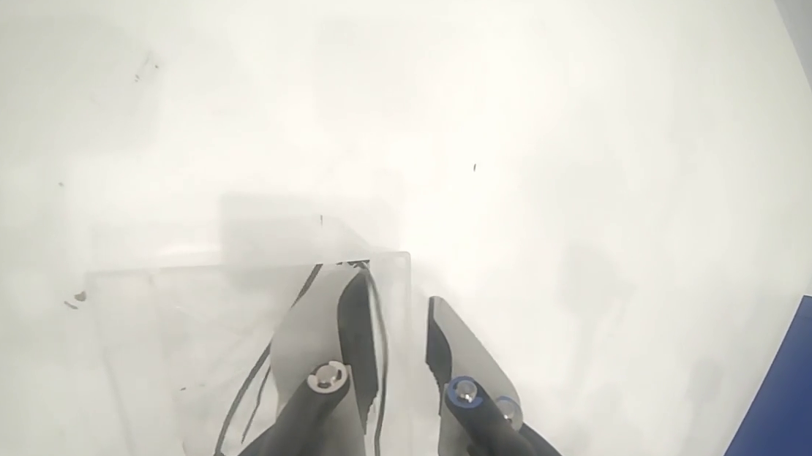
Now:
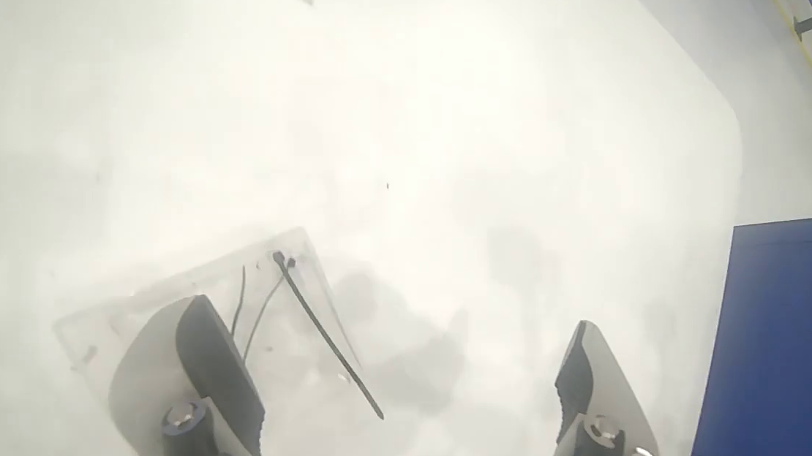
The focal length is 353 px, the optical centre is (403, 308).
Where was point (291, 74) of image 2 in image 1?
[398, 9]
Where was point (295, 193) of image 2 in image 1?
[370, 156]
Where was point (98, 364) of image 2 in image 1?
[105, 310]
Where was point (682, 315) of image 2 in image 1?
[728, 378]
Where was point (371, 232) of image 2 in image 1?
[443, 222]
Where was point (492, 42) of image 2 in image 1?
[629, 29]
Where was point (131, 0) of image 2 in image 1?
out of view
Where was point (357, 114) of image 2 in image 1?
[461, 77]
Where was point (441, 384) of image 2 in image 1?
hidden
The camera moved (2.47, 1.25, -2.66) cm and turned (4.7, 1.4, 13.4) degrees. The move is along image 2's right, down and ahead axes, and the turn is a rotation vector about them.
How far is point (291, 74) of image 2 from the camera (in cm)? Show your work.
Match in image 1: (398, 9)
Lens distortion: too large to triangulate
Depth ≈ 17.9 cm
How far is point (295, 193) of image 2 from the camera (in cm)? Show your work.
Match in image 1: (370, 156)
Lens distortion: small
With the camera's turn undone = (370, 156) rotated by (-4.7, -1.4, -13.4) degrees = (332, 201)
Parallax in x = 332 − 295 = 37 px
Pixels from centre = 332 − 403 = -71 px
Depth = (focal length × move right − pixels from centre × move ahead) / parallax = (353 × 2.47 − (-71) × (-2.66)) / 37 = (871.91 − 188.86) / 37 = 683.05 / 37 = 18.5 cm
